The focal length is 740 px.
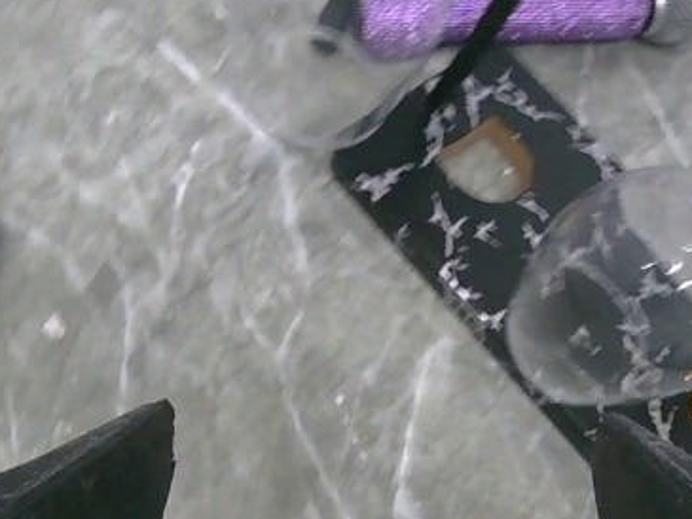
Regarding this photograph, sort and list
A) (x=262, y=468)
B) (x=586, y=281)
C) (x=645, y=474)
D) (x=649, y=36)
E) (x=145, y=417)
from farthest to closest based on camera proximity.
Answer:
(x=649, y=36)
(x=262, y=468)
(x=586, y=281)
(x=145, y=417)
(x=645, y=474)

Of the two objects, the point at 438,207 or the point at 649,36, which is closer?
the point at 438,207

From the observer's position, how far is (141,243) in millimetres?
377

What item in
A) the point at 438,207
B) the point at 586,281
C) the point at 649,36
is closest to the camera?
the point at 586,281

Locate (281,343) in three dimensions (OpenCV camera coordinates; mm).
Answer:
(-31, 42, 367)

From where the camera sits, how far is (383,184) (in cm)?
39.6

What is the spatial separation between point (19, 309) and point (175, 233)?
3.14 inches

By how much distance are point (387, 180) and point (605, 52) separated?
205mm

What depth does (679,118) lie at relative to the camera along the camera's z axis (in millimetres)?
484

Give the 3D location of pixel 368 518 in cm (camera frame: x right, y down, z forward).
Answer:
(1.0, 12.1, 33.6)

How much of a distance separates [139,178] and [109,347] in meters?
0.091

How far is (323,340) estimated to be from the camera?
37.2cm

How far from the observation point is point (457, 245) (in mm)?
388

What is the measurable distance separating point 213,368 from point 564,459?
0.182 metres

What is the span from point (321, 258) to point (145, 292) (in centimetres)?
8.9

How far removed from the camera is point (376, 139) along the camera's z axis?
16.06 inches

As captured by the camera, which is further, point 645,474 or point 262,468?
point 262,468

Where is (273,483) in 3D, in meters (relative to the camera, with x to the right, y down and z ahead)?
(-0.033, 0.103, 0.336)

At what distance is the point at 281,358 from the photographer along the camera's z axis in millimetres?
363

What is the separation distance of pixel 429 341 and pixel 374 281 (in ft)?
0.141

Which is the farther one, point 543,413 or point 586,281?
point 543,413

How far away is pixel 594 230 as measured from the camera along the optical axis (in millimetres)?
228

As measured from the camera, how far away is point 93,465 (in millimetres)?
114
